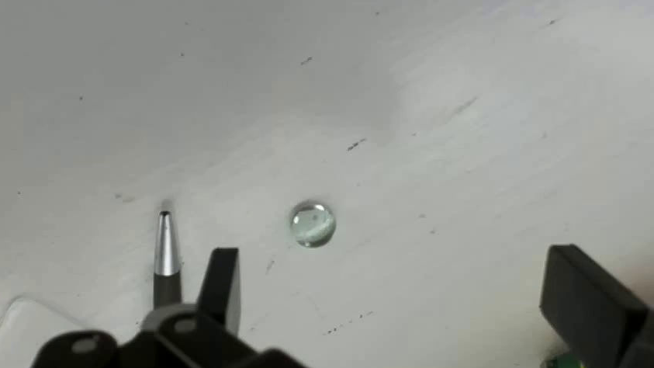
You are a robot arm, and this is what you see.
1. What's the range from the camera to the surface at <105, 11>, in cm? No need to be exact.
The camera is 19 cm from the surface at <105, 11>.
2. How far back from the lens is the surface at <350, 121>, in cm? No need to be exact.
Somewhere near 22 cm.
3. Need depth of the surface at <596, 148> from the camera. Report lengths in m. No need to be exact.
0.24 m, roughly.
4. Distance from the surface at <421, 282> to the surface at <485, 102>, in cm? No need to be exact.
Estimated: 8 cm.
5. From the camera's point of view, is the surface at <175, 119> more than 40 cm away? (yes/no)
No.
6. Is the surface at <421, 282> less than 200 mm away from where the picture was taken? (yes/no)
No.
